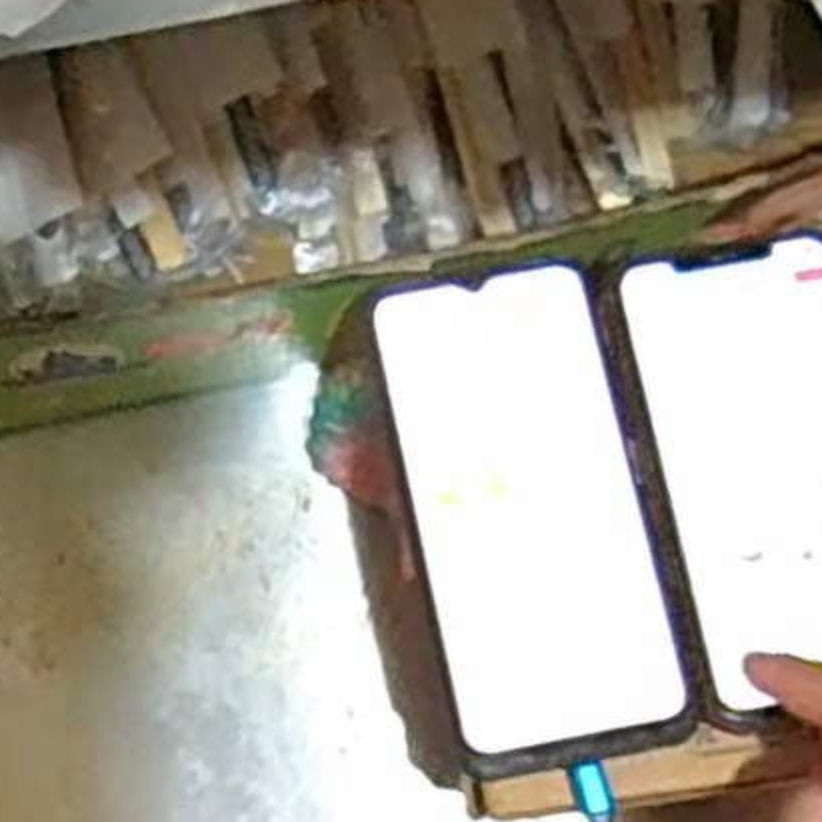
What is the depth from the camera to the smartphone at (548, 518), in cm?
47.2
